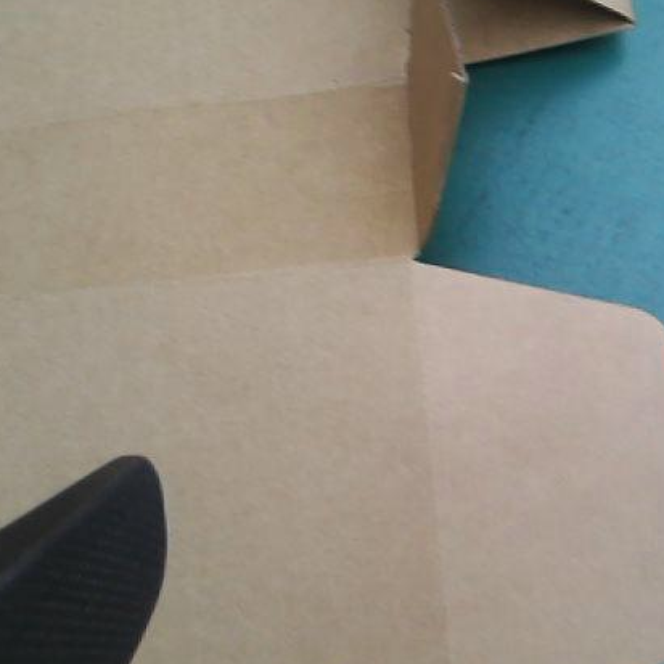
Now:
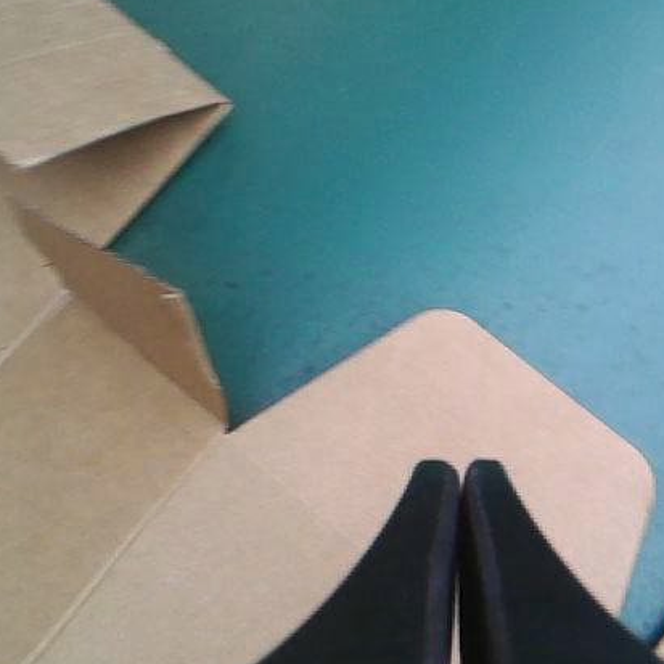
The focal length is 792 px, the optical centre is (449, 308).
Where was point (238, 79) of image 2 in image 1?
out of view
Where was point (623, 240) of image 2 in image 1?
out of view
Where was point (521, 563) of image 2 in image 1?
on the gripper
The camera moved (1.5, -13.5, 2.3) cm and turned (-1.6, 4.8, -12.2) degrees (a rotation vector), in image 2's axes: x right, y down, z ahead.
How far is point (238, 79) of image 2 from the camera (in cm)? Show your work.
Match in image 1: out of view, so can't triangulate
Depth by eye ≈ 36.9 cm
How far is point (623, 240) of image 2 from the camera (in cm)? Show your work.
Match in image 1: out of view, so can't triangulate
Depth by eye ≈ 35.5 cm
